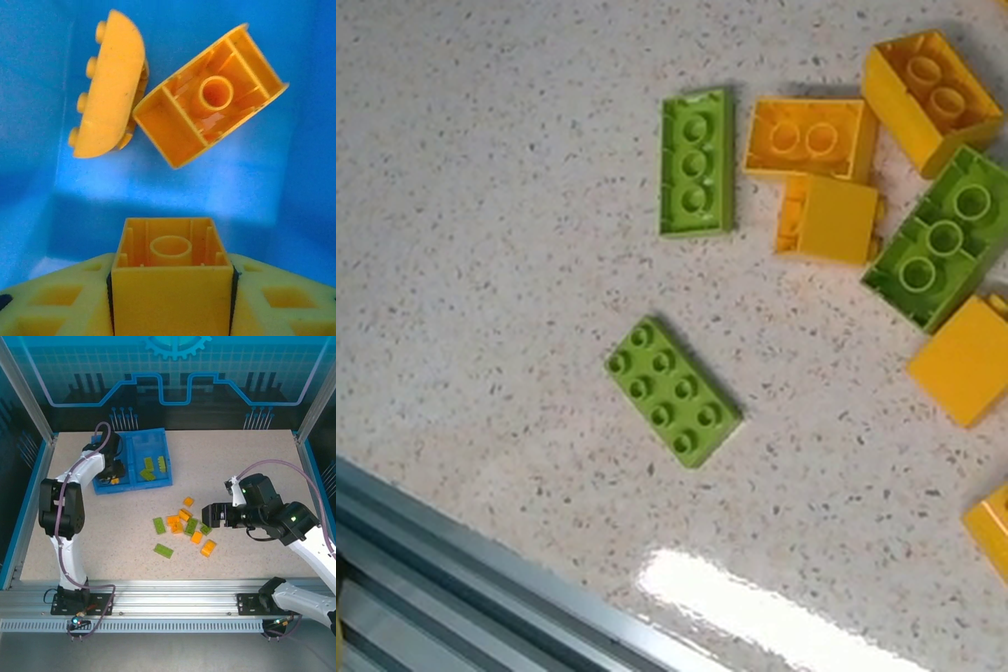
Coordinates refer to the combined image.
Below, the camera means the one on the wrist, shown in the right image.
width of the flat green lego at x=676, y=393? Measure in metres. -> 0.034 metres
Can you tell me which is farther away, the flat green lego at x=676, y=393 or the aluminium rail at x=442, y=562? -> The aluminium rail
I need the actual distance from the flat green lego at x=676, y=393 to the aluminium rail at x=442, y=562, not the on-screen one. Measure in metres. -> 0.167 metres
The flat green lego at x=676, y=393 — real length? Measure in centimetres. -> 6.3 centimetres
